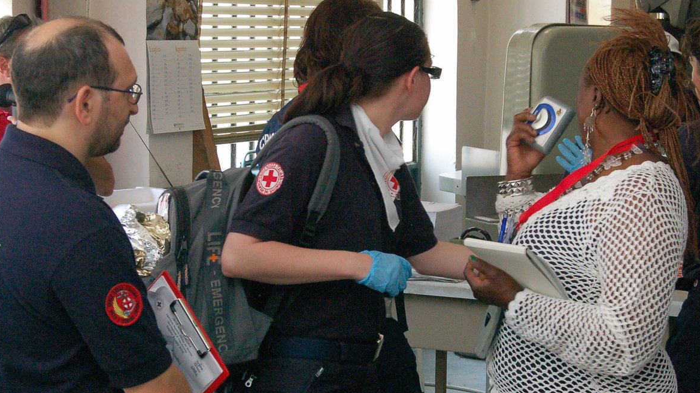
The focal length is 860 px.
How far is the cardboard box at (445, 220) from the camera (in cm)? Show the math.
Opposite edges: (424, 208), (464, 208)
Real span ≈ 20.3 cm
Span in the image = 464 − 424 = 40 px
Depth = focal length × real span ÷ span in the image = 860 × 20.3 ÷ 40 = 436.4 cm
